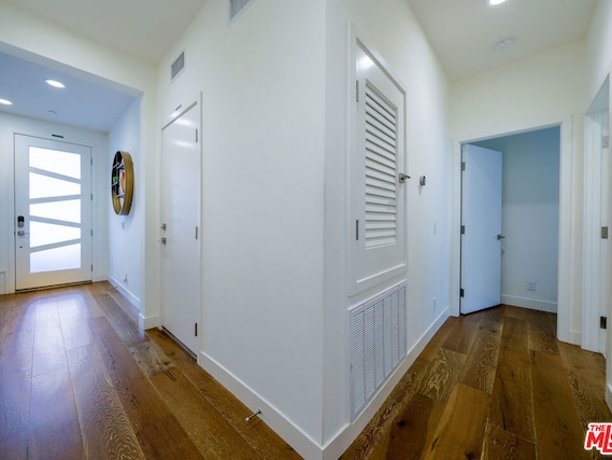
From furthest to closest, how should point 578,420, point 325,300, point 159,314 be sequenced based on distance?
1. point 159,314
2. point 578,420
3. point 325,300

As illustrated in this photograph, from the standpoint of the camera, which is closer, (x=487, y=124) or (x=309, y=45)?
(x=309, y=45)

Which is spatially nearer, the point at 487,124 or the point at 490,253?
the point at 487,124

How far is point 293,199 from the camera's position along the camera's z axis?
1279 millimetres

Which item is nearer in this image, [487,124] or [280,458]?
[280,458]

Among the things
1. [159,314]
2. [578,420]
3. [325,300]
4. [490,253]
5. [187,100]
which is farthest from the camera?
[490,253]

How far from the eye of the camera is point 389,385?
1721 millimetres

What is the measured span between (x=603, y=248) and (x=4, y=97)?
6.60 meters

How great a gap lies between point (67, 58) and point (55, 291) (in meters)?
3.45

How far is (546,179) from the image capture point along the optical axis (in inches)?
134

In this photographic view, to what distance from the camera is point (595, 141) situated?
2316 millimetres

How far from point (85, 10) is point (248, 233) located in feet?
7.38

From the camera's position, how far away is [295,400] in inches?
50.2

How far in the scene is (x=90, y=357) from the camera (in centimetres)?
201

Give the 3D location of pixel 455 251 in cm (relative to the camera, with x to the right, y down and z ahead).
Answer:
(175, 25, 313)

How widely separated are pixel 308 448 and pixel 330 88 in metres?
1.67

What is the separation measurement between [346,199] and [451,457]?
1.32 meters

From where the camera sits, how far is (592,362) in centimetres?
216

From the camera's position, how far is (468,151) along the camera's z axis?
10.3ft

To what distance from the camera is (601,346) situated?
229cm

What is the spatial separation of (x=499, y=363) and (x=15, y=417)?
129 inches

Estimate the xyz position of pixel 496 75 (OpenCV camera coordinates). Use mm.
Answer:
(2023, -1646, 2863)

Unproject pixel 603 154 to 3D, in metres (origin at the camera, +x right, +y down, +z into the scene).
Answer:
(2.47, -0.63, 2.28)
